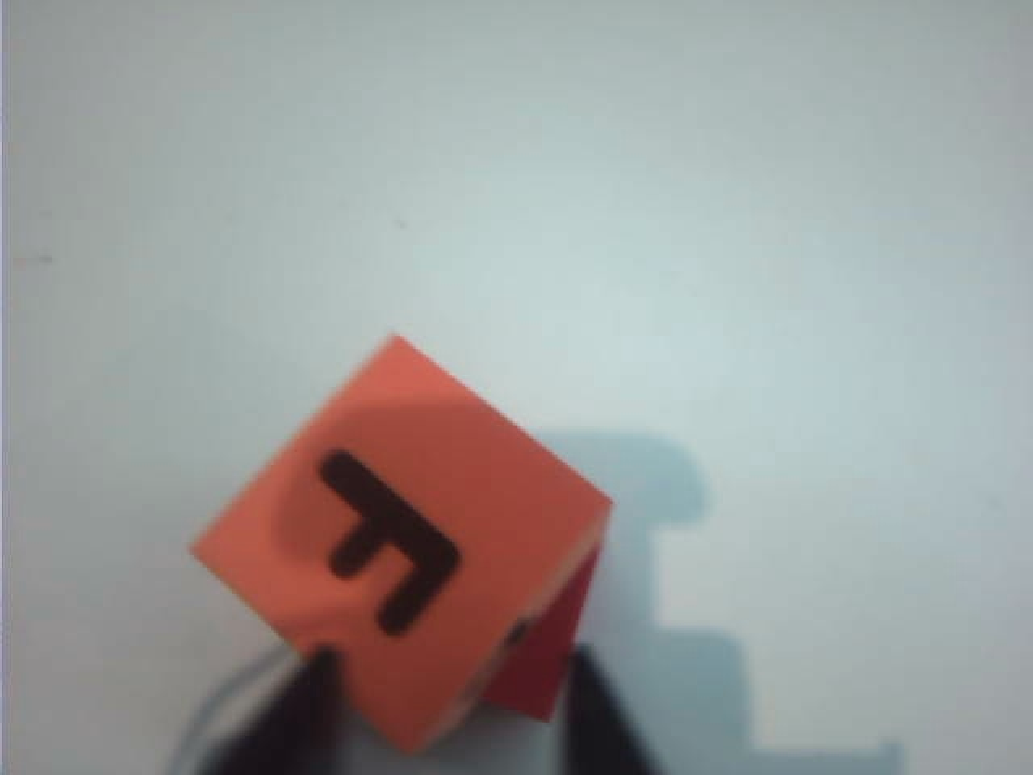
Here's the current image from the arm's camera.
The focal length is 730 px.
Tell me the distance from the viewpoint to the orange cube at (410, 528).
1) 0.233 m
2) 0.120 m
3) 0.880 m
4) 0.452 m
2
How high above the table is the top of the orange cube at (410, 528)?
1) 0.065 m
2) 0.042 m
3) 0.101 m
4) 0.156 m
3
